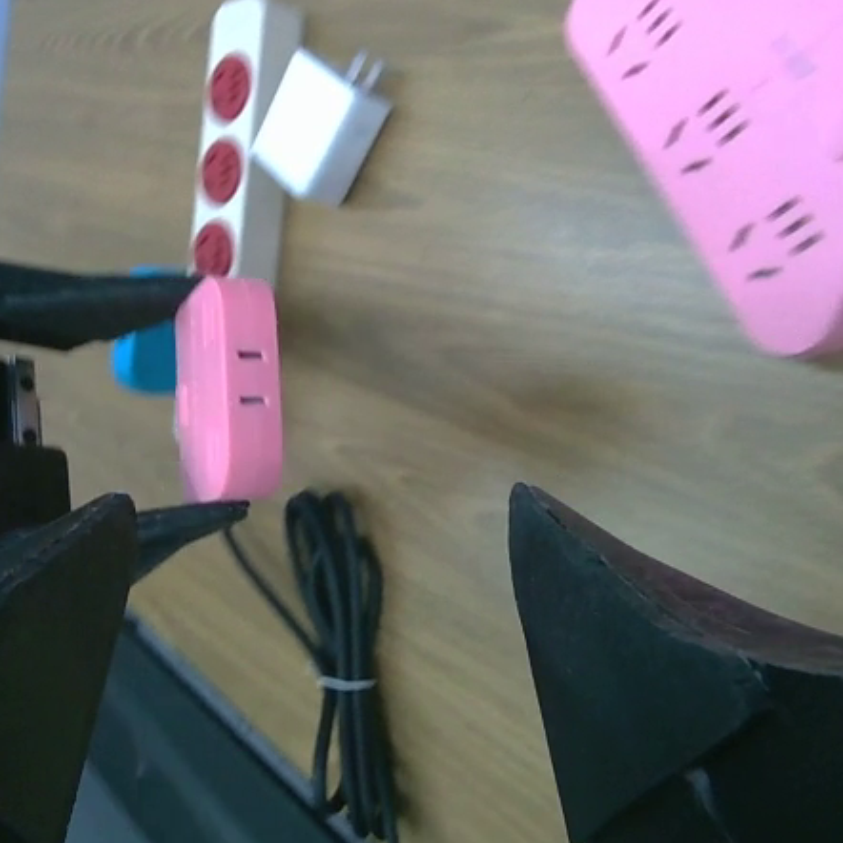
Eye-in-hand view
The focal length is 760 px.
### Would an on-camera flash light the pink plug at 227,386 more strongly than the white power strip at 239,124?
yes

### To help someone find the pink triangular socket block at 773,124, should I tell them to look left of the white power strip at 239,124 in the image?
no

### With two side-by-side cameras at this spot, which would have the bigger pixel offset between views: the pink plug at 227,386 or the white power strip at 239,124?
the pink plug

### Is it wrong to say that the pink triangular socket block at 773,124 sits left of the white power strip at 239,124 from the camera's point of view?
yes

